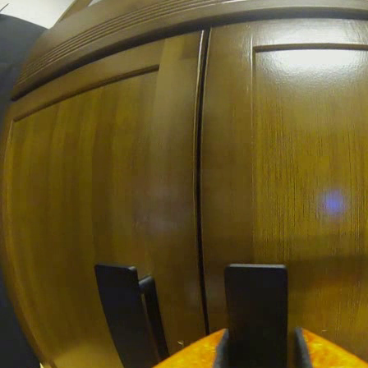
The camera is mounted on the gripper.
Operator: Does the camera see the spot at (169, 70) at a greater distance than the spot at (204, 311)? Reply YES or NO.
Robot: YES
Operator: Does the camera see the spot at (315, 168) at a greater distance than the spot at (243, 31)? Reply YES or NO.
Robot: NO
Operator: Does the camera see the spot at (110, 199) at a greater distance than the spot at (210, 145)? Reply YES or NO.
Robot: YES
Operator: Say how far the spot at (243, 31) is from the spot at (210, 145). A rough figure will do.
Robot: Roughly 10 cm
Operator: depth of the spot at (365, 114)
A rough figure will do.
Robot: Roughly 12 cm
